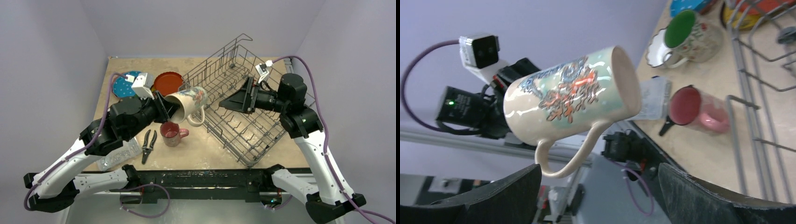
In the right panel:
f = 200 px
fingertips—the maroon mug near [698, 109] distance? Tell me briefly. About 32.8 cm straight-line.
